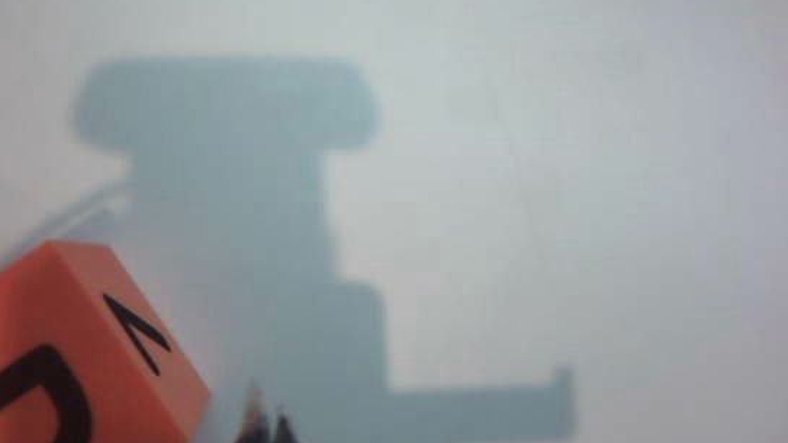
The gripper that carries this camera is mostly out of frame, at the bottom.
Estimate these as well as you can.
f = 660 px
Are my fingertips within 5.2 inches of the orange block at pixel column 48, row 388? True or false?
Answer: true
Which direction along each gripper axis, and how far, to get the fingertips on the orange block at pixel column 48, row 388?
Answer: left: 1.9 inches, down: 1.0 inches, forward: 1.1 inches
